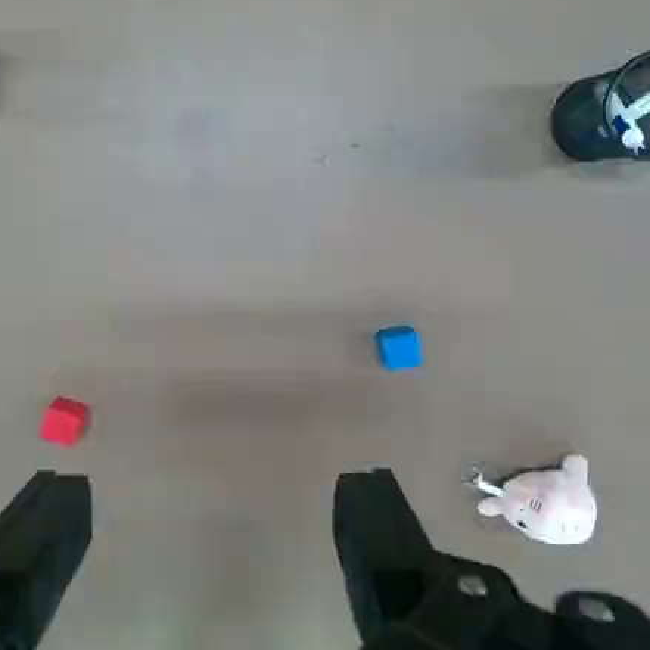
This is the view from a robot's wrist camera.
Question: In the camera's view, should the gripper head right or left to get from the red block located at (67, 417) to the blue magnetic block located at (398, 341)?
Answer: right

Question: Suppose the blue magnetic block located at (398, 341) is centered in the frame; which way should the camera turn to center the red block located at (67, 417) instead, left or right?
Answer: left

